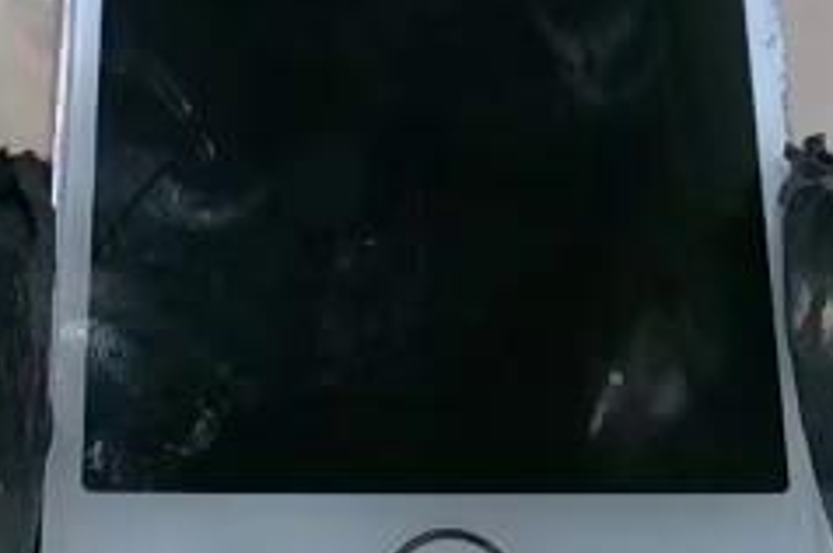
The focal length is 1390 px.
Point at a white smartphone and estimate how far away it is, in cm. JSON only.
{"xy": [428, 456], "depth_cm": 9.7}
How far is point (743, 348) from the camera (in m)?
0.099
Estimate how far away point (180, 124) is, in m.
0.103
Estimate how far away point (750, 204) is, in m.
0.102
